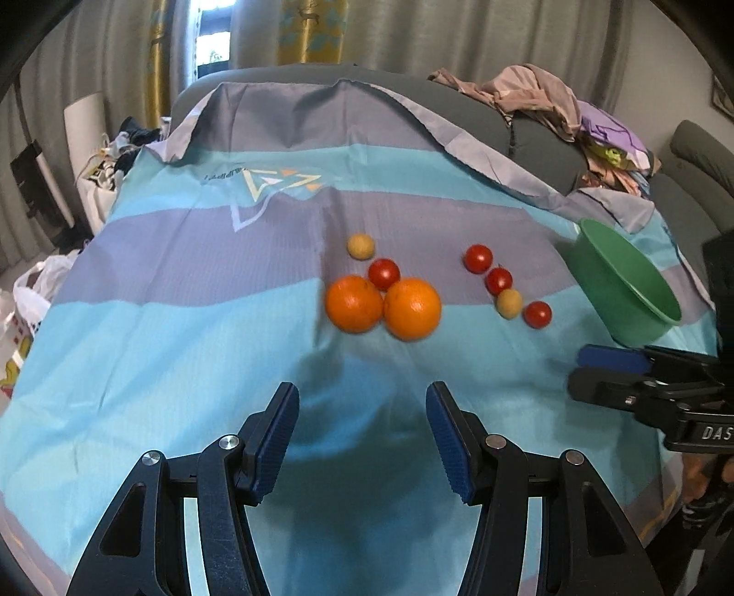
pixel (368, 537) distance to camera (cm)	11.0
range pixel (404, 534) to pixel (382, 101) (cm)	60.7
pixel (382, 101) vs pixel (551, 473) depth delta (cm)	36.3
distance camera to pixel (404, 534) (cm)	11.3
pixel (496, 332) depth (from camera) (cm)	23.0
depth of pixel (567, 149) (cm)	50.3
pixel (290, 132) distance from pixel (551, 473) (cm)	58.0
